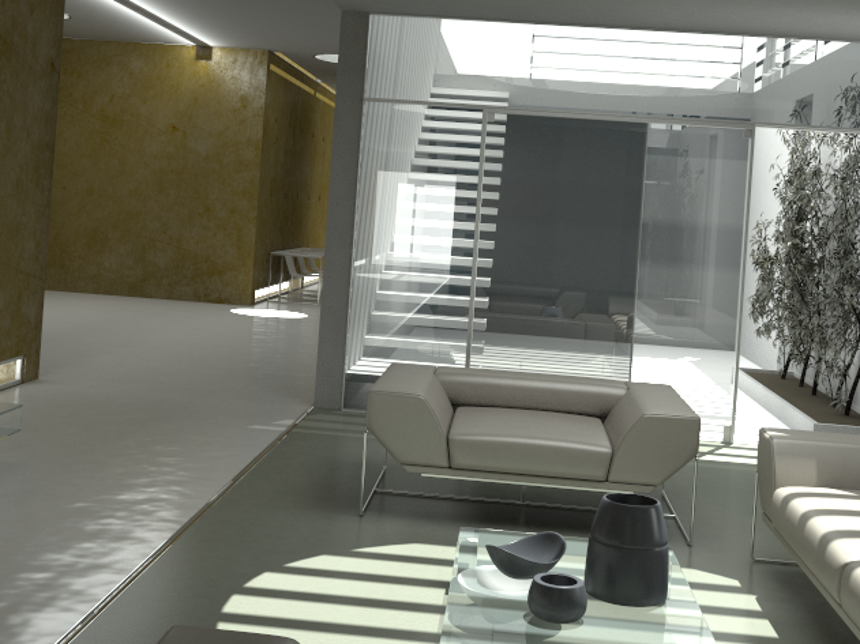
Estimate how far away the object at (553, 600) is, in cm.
362.3
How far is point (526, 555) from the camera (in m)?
3.952
